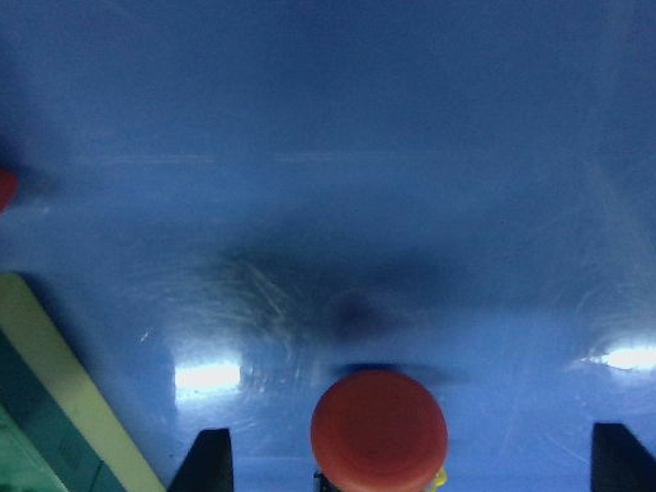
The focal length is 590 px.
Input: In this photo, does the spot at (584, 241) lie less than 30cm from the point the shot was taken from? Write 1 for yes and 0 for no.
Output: 1
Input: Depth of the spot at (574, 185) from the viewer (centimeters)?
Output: Approximately 13.8cm.
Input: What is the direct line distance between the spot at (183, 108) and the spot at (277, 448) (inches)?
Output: Approximately 5.3in.
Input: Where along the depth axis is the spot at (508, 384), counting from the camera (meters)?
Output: Approximately 0.189m.
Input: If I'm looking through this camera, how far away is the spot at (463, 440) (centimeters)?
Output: Approximately 21.1cm.
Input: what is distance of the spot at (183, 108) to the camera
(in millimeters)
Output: Approximately 128mm.
